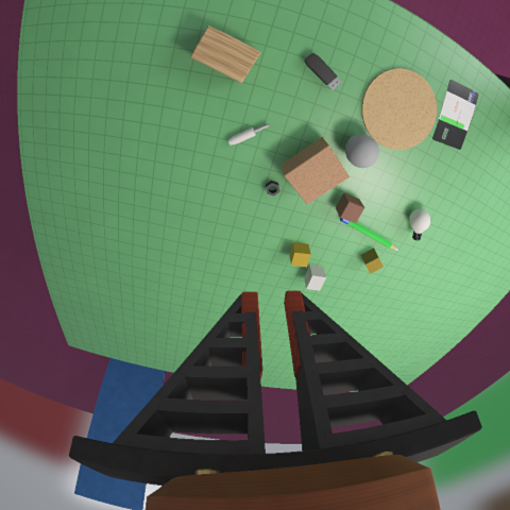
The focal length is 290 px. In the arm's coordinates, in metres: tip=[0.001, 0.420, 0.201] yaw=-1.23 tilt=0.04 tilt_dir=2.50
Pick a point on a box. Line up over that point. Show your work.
Box: pixel (315, 171)
Spot straight below the gripper: (257, 122)
Gap right in the picture ≈ 0.062 m
Gap up in the picture ≈ -0.045 m
Picture right, in the arm's axes = (cos(yaw), sin(yaw)) = (cos(-1.23), sin(-1.23)) = (0.334, -0.942)
Picture up, in the arm's axes = (-sin(yaw), cos(yaw)) = (0.942, 0.334)
Move = gap right × picture right + gap up × picture up = 0.062 × (0.334, -0.942) + (-0.045) × (0.942, 0.334) = (-0.022, -0.073) m
Goal = tip + move = (0.001, 0.420) + (-0.022, -0.073) = (-0.021, 0.347) m
Length of the move = √((-0.022)² + (-0.073)²) = 0.076 m
Lined up before the move (within 0.02 m)? 0.076 ≥ 0.02, so no
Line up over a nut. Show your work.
Nut: pixel (272, 191)
Spot straight below the gripper: (257, 122)
Gap right in the picture ≈ 0.020 m
Gap up in the picture ≈ -0.088 m
Picture right, in the arm's axes = (cos(yaw), sin(yaw)) = (cos(-1.23), sin(-1.23)) = (0.334, -0.942)
Picture up, in the arm's axes = (-sin(yaw), cos(yaw)) = (0.942, 0.334)
Move = gap right × picture right + gap up × picture up = 0.020 × (0.334, -0.942) + (-0.088) × (0.942, 0.334) = (-0.076, -0.048) m
Goal = tip + move = (0.001, 0.420) + (-0.076, -0.048) = (-0.075, 0.372) m
Length of the move = √((-0.076)² + (-0.048)²) = 0.090 m
Lined up before the move (within 0.02 m)? 0.090 ≥ 0.02, so no
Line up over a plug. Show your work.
Plug: pixel (245, 135)
Spot straight below the gripper: (257, 122)
Gap right in the picture ≈ -0.014 m
Gap up in the picture ≈ -0.014 m
Picture right, in the arm's axes = (cos(yaw), sin(yaw)) = (cos(-1.23), sin(-1.23)) = (0.334, -0.942)
Picture up, in the arm's axes = (-sin(yaw), cos(yaw)) = (0.942, 0.334)
Move = gap right × picture right + gap up × picture up = -0.014 × (0.334, -0.942) + (-0.014) × (0.942, 0.334) = (-0.018, 0.009) m
Goal = tip + move = (0.001, 0.420) + (-0.018, 0.009) = (-0.017, 0.429) m
Length of the move = √((-0.018)² + 0.009²) = 0.02012 m
Lined up before the move (within 0.02 m)? 0.02012 ≥ 0.02, so no
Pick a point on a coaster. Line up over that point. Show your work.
Coaster: pixel (398, 108)
Spot straight below the gripper: (257, 122)
Gap right in the picture ≈ 0.164 m
Gap up in the picture ≈ 0.033 m
Picture right, in the arm's axes = (cos(yaw), sin(yaw)) = (cos(-1.23), sin(-1.23)) = (0.334, -0.942)
Picture up, in the arm's axes = (-sin(yaw), cos(yaw)) = (0.942, 0.334)
Move = gap right × picture right + gap up × picture up = 0.164 × (0.334, -0.942) + 0.033 × (0.942, 0.334) = (0.086, -0.143) m
Goal = tip + move = (0.001, 0.420) + (0.086, -0.143) = (0.087, 0.277) m
Length of the move = √(0.086² + (-0.143)²) = 0.167 m
Lined up before the move (within 0.02 m)? 0.167 ≥ 0.02, so no
